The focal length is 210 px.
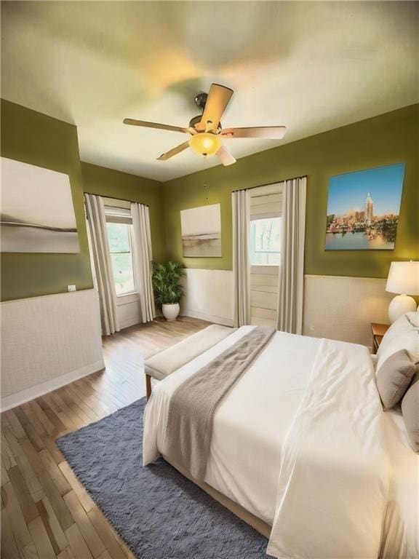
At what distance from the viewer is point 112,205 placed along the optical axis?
12.1 feet

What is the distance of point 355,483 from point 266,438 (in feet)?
1.14

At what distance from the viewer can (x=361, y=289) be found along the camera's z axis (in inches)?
102

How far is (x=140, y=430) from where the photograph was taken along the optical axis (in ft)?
5.71

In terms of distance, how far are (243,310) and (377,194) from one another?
2345mm

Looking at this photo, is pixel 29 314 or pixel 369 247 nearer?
pixel 29 314

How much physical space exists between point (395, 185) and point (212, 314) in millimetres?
3196

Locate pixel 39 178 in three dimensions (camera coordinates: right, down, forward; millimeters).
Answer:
(-1695, -1005, 2111)

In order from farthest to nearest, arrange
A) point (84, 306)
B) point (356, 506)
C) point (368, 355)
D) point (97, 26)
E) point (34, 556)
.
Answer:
1. point (84, 306)
2. point (368, 355)
3. point (97, 26)
4. point (34, 556)
5. point (356, 506)

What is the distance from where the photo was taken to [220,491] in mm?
1167

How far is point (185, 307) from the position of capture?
15.1 feet

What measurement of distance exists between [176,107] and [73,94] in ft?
2.95

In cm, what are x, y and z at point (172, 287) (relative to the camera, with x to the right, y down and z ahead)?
(-77, 17, 436)

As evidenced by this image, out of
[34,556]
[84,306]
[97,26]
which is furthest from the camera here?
[84,306]

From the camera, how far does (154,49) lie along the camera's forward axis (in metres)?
1.46

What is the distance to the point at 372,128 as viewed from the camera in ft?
7.80

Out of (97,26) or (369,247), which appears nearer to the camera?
(97,26)

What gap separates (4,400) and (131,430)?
1290 mm

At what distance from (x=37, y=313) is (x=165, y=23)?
253 centimetres

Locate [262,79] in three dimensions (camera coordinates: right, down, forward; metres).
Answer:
(0.44, -1.66, 1.76)

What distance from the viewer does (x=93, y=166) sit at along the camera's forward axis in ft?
11.1

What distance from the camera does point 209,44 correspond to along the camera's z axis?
4.68 feet

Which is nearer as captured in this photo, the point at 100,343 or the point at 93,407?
the point at 93,407
